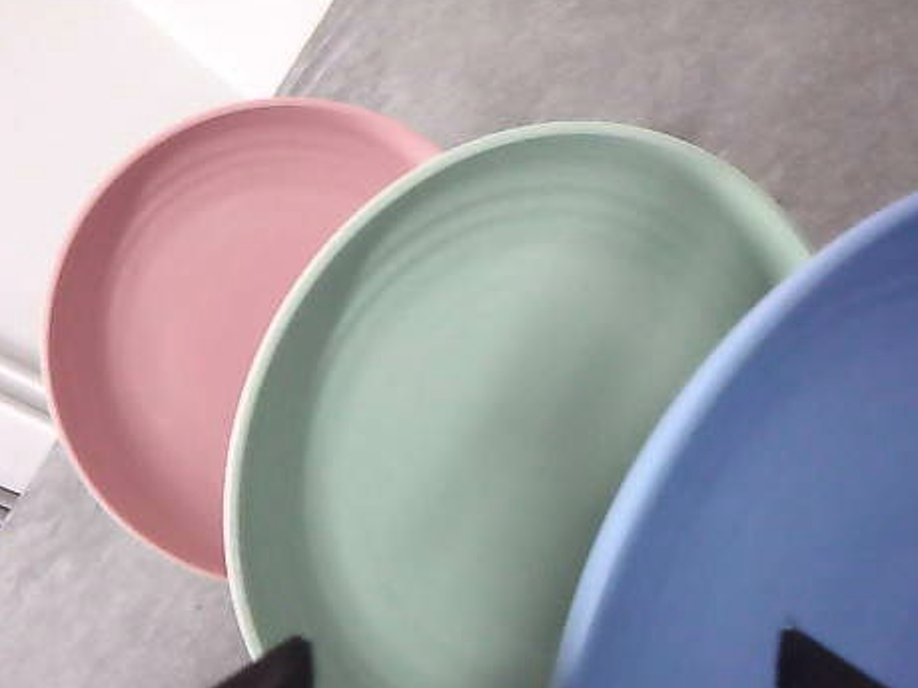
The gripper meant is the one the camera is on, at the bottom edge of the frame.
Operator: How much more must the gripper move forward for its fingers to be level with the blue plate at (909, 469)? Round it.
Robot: 0.05 m
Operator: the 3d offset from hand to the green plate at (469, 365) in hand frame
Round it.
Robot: left: 0.02 m, then up: 0.01 m, then forward: 0.13 m
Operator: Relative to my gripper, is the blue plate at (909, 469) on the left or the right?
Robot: right
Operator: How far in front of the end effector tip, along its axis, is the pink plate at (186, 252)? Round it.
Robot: 0.25 m
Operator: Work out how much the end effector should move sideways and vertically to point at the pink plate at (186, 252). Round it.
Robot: left: 0.14 m, then up: 0.02 m
